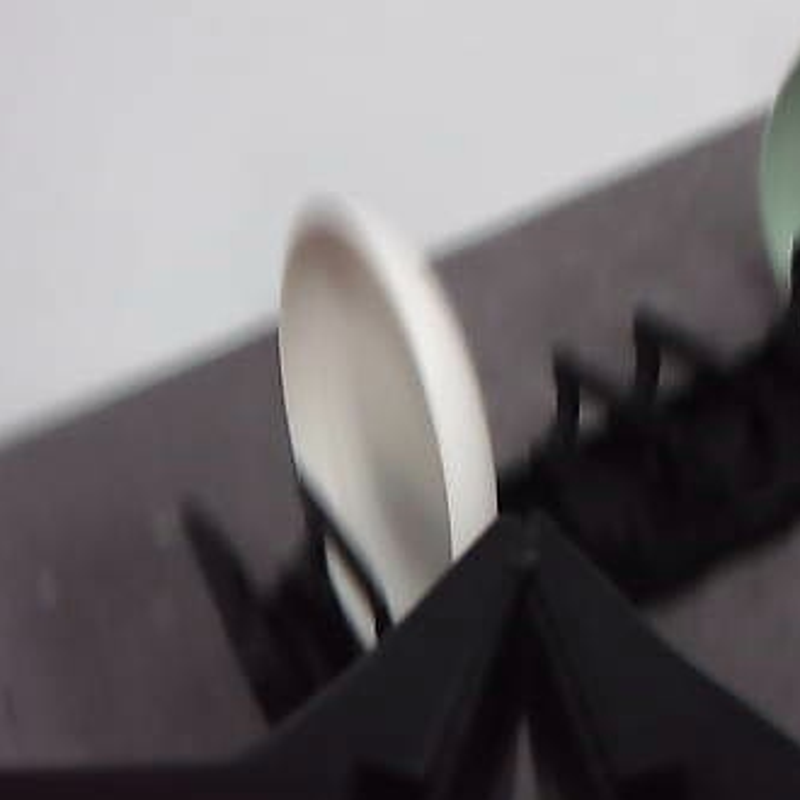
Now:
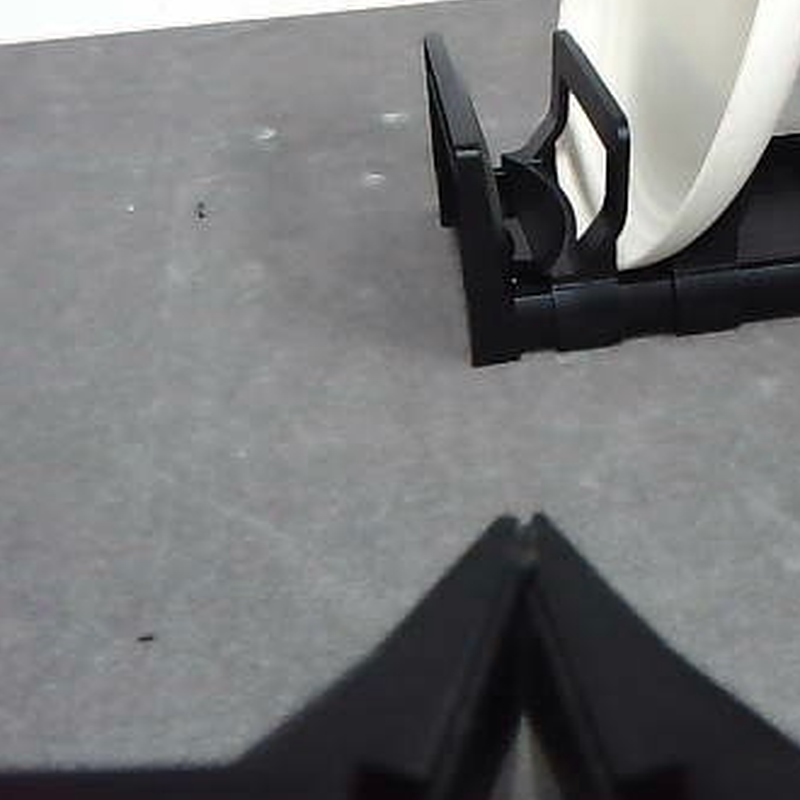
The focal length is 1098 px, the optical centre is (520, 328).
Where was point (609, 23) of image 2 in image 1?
[336, 435]
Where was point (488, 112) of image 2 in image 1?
[251, 496]
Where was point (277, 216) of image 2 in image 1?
[87, 692]
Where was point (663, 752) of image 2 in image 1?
on the gripper
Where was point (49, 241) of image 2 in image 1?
out of view
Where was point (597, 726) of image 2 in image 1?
on the gripper
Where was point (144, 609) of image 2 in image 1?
out of view
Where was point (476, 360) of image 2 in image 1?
out of view
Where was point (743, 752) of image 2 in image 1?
on the gripper
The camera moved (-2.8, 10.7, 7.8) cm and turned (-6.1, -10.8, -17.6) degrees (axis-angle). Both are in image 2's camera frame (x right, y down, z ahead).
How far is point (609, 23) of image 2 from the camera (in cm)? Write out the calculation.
Match in image 1: (336, 435)
Lens distortion: small
Corrected for the turn = (336, 435) rotated by (6.1, 10.8, 17.6) degrees = (536, 290)
Shift in y = 290 − 23 = 267 px
Pixels from centre = 290 − 328 = -38 px
Depth = (focal length × move down − pixels from centre × move ahead) ÷ shift = (1098 × 10.7 − (-38) × 7.8) ÷ 267 = (11748.6 − (-296.4)) ÷ 267 = 12045 ÷ 267 = 45.1 cm
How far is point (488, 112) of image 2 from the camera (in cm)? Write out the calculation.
Match in image 1: (251, 496)
Lens distortion: small
Corrected for the turn = (251, 496) rotated by (6.1, 10.8, 17.6) degrees = (442, 321)
Shift in y = 321 − 112 = 209 px
Pixels from centre = 321 − 328 = -7 px
Depth = (focal length × move down − pixels from centre × move ahead) ÷ shift = (1098 × 10.7 − (-7) × 7.8) ÷ 209 = (11748.6 − (-54.6)) ÷ 209 = 11803.2 ÷ 209 = 56.5 cm
